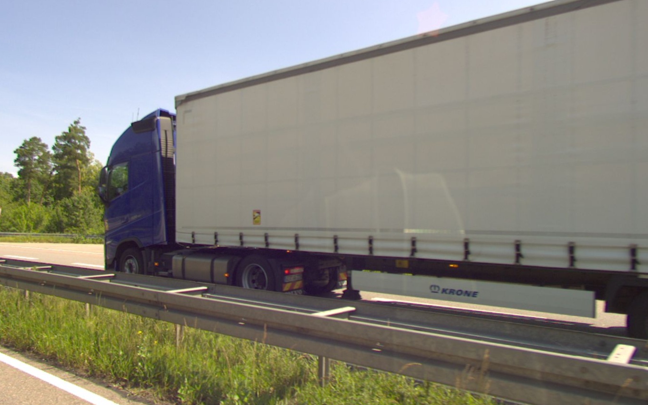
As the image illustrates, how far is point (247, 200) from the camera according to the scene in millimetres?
10108

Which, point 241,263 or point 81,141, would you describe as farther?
point 81,141

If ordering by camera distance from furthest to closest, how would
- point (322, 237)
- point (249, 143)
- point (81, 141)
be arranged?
point (81, 141) > point (249, 143) > point (322, 237)

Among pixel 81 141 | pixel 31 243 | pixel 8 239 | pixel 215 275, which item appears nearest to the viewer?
pixel 215 275

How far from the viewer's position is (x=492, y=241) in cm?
615

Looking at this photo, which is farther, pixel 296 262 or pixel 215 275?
pixel 296 262

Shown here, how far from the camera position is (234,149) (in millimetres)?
9909

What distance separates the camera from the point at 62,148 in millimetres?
71003

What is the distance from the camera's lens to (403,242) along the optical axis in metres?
6.88

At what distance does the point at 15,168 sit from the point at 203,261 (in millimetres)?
80267

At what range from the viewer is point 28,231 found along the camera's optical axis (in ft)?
116

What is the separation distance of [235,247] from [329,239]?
2023 millimetres

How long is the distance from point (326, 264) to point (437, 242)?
3.25 m

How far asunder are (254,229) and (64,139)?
73.6 meters

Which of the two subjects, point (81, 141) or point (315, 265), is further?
point (81, 141)

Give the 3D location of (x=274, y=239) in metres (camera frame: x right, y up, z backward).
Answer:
(-0.84, -0.61, -7.98)

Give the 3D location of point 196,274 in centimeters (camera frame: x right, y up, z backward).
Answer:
(-251, -137, -906)

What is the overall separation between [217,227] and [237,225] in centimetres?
135

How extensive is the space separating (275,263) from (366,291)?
325 centimetres

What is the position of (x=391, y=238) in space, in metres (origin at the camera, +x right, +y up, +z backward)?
(0.93, -0.50, -6.85)

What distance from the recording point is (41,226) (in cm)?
3600

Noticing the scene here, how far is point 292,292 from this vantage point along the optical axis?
7.84 m

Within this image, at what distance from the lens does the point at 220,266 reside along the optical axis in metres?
8.94
